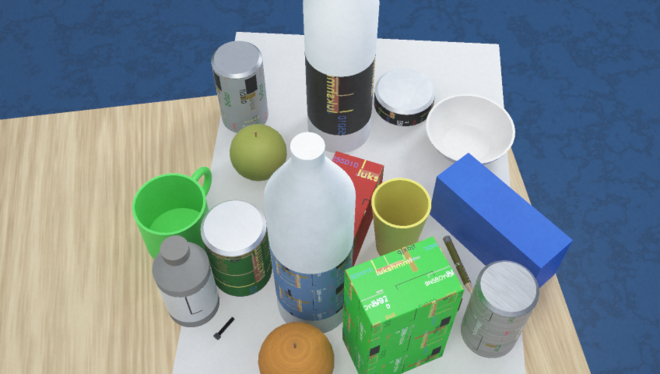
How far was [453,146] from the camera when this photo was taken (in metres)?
1.04

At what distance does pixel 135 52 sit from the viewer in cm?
236.0

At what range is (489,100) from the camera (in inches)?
41.00

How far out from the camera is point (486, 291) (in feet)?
2.58

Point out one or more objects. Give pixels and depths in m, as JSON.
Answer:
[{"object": "can", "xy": [237, 247], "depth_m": 0.831}]

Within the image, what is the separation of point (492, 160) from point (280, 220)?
1.277 feet

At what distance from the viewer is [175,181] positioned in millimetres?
933

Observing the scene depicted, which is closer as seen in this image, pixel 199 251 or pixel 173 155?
pixel 199 251

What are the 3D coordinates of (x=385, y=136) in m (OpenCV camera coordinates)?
(0.078, -0.070, 1.055)

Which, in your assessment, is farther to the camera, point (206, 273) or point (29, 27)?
point (29, 27)

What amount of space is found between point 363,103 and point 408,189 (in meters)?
0.14

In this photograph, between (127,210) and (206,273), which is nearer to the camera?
(206,273)

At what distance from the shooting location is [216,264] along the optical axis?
858 mm

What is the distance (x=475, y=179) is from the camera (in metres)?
0.91

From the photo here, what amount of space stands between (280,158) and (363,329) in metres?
0.30

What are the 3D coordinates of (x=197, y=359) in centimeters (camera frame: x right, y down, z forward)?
(-15.3, 19.9, 87.4)

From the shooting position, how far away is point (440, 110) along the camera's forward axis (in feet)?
3.43

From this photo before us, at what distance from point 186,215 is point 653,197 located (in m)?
1.52
